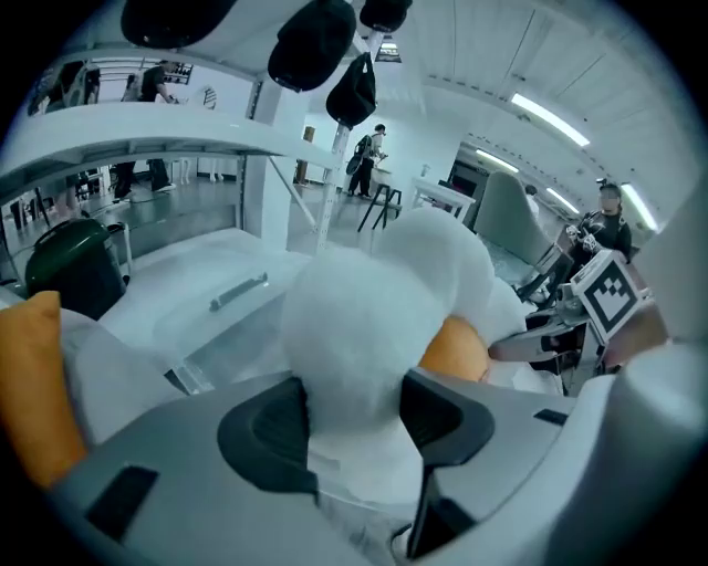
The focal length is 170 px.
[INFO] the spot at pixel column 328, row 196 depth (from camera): 556 millimetres
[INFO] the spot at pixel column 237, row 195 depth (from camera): 741 millimetres
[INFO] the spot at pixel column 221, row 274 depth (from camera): 478 millimetres
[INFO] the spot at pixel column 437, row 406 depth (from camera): 67 millimetres
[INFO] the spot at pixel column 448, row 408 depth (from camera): 60 millimetres
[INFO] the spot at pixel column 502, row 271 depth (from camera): 523 millimetres
